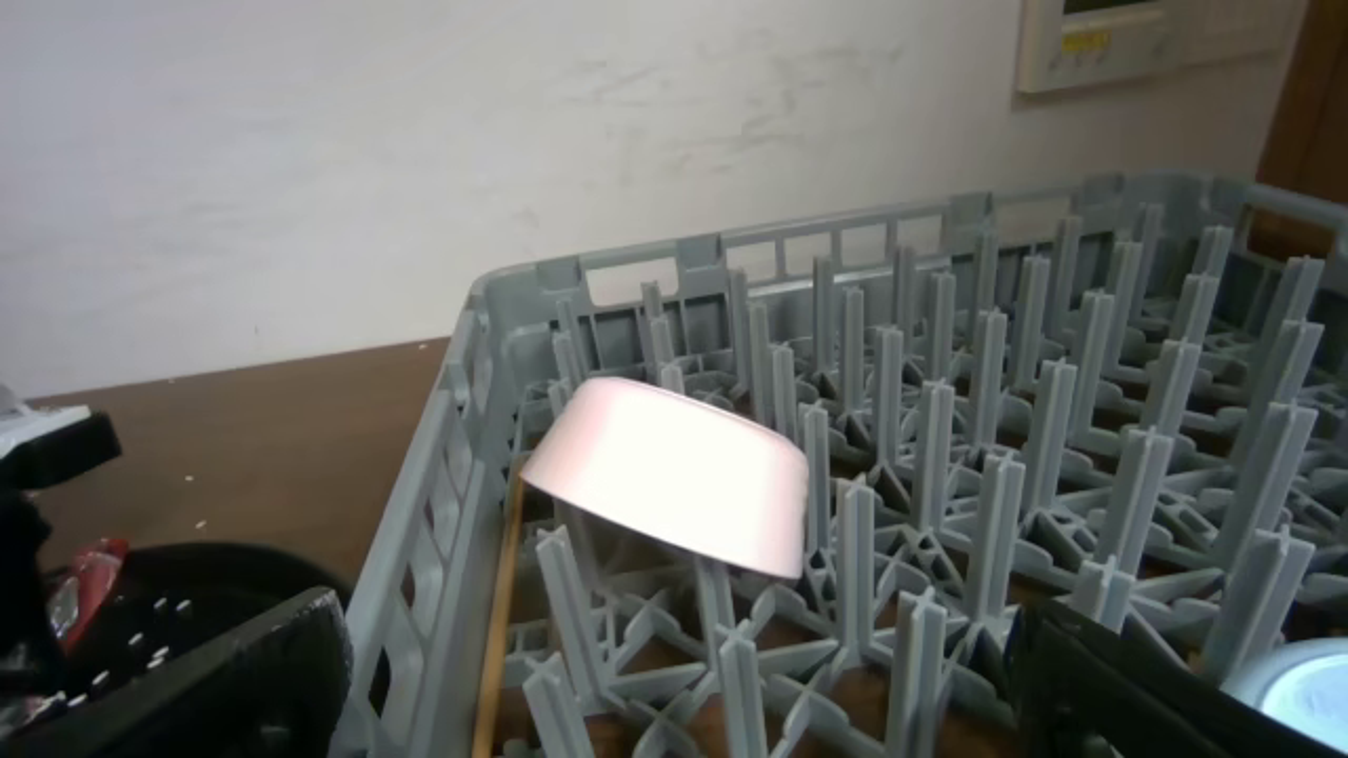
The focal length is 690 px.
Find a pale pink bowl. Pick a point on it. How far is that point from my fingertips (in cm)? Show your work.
Where the fingertips would meet: at (666, 627), depth ≈ 9.5 cm
Pale pink bowl: at (677, 470), depth ≈ 23.5 cm
Forward = object depth − fingertip depth = 23.5 − 9.5 = 14.0 cm
Right of the fingertips ≈ 0.3 cm
Down from the fingertips ≈ -0.3 cm
Straight-line distance = √(forward² + right² + down²) = √(14.0² + 0.3² + (-0.3)²) = 14.0 cm
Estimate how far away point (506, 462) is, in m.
0.405
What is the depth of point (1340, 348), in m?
0.364
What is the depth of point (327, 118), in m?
0.543
